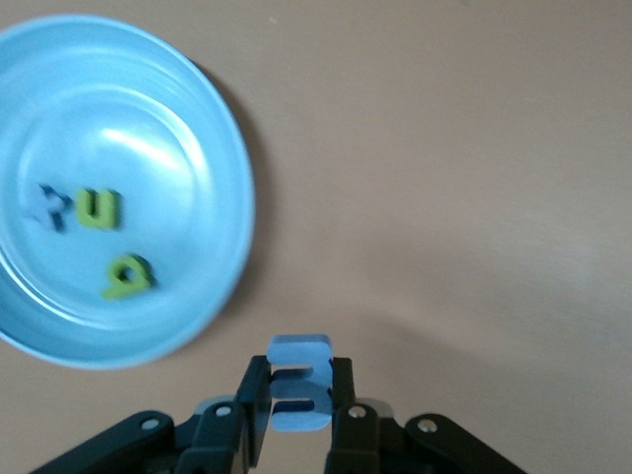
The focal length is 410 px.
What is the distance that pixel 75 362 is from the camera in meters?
0.243

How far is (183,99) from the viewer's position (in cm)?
23.8

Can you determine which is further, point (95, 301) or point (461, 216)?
point (95, 301)

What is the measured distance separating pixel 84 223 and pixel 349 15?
201 millimetres

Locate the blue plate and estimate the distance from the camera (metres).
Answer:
(196, 111), 0.237 metres

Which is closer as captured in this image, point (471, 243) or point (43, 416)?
point (471, 243)

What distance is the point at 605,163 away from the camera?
230mm

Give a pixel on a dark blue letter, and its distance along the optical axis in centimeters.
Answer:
[51,203], 25.3 centimeters

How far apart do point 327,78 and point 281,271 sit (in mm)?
118

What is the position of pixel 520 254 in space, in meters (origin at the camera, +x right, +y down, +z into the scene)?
(0.122, 0.010, 0.239)

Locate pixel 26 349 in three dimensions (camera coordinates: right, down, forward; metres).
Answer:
(-0.173, 0.067, 0.246)

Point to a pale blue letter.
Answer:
(299, 364)

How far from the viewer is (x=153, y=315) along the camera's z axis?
25.4 cm

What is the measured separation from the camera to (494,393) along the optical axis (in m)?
0.248

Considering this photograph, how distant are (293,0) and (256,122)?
7.3 centimetres

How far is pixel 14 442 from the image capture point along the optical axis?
0.282 meters

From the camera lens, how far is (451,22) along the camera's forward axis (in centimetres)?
23.1

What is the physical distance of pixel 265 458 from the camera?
26.6 cm

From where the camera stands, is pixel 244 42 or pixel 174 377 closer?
pixel 244 42

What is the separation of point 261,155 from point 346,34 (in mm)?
86
